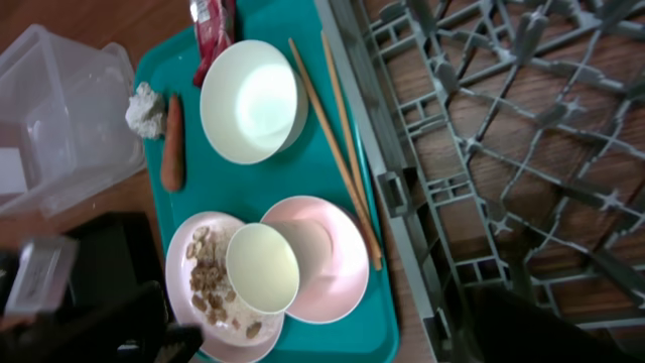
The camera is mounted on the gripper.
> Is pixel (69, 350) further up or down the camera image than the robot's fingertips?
Down.
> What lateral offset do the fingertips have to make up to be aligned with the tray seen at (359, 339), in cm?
Right 4.0 cm.
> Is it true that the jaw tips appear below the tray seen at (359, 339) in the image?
No.
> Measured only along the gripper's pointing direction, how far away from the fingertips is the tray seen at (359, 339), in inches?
6.5 in.
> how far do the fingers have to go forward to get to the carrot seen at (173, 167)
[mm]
307 mm.
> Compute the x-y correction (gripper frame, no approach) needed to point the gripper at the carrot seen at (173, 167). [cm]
Left 18.6 cm and down 8.5 cm.
